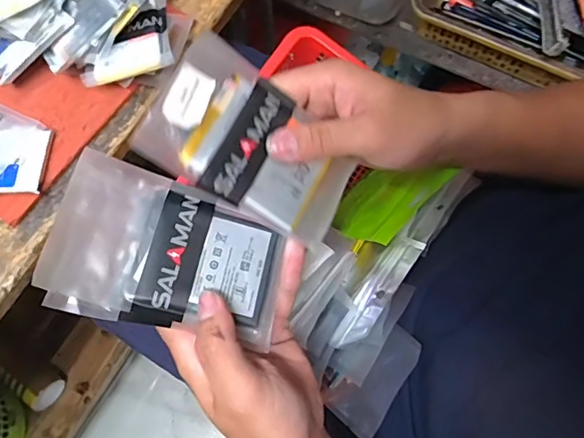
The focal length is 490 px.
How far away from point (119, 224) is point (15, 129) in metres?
0.210

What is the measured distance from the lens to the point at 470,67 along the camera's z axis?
25.65 inches

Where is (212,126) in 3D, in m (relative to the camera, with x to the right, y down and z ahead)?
(-0.047, -0.055, 0.288)

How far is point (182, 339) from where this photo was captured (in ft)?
0.928

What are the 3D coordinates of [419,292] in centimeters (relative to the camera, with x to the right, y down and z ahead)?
(9.6, 5.6, 36.9)

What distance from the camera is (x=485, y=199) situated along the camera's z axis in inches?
15.51

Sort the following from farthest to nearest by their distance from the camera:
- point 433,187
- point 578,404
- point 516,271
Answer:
point 433,187 > point 516,271 > point 578,404

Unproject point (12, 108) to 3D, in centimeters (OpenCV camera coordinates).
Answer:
(-25.1, -9.9, 43.9)

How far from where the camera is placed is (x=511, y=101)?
0.343 m

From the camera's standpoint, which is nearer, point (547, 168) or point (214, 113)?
point (214, 113)

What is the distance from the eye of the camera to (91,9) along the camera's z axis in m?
0.441

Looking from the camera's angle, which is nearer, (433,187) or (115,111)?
(433,187)

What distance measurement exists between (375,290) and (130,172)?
19.8 centimetres

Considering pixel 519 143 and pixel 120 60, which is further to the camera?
pixel 120 60

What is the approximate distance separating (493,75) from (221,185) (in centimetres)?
49.9

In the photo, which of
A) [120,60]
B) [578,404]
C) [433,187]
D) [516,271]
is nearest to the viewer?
[578,404]

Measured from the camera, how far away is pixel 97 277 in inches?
10.86

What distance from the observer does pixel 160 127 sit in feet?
0.902

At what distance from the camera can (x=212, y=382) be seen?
26.3 centimetres

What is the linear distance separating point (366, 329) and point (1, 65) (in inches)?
15.44

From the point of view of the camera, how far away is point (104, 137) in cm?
43.9

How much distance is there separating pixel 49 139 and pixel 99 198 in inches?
7.23

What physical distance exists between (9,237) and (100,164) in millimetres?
179
